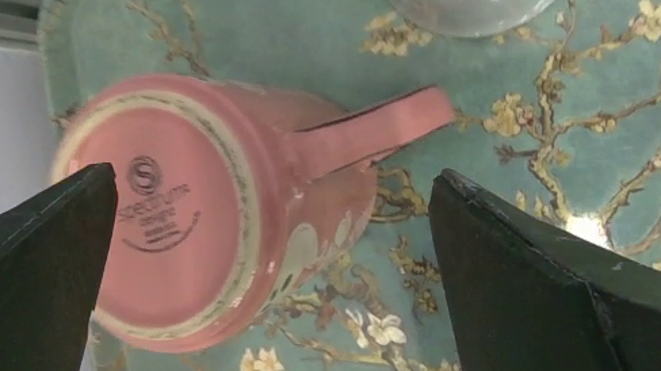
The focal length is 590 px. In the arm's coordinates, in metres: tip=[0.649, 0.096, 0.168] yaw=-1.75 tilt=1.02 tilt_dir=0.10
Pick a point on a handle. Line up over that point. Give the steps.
Handle: pixel (363, 136)
Spot straight below the gripper: (304, 181)
Error right in the picture ≈ 0.013 m
Error up in the picture ≈ 0.014 m
Picture right, in the arm's axes = (cos(yaw), sin(yaw)) = (cos(-1.75), sin(-1.75)) = (-0.178, -0.984)
Picture up, in the arm's axes = (-sin(yaw), cos(yaw)) = (0.984, -0.178)
Move = error right × picture right + error up × picture up = 0.013 × (-0.178, -0.984) + 0.014 × (0.984, -0.178) = (0.011, -0.015) m
New position = tip + move = (0.649, 0.096) + (0.011, -0.015) = (0.660, 0.081) m
Distance to move = √(0.011² + (-0.015)²) = 0.019 m
Lined up before the move (within 0.02 m)? 0.019 < 0.02, so yes
